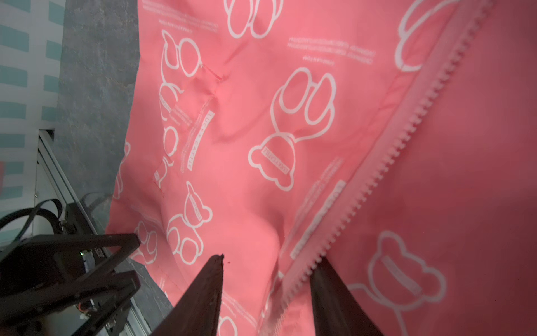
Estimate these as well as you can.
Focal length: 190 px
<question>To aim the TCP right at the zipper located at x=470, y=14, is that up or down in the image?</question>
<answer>up</answer>
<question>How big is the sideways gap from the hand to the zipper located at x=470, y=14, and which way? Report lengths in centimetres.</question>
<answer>right by 7.6 centimeters</answer>
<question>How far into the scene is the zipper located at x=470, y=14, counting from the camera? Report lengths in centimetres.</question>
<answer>6.9 centimeters</answer>
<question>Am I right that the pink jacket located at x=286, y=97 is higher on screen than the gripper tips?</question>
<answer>yes</answer>
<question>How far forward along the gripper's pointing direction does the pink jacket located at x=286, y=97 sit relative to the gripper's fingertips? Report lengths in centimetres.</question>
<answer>4.7 centimeters</answer>
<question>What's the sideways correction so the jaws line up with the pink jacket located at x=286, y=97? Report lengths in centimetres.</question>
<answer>right by 1.1 centimeters</answer>
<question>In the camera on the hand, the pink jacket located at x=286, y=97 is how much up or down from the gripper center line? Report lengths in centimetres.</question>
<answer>up by 7.2 centimeters</answer>
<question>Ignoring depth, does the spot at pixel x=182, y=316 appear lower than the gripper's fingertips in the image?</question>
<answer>yes</answer>
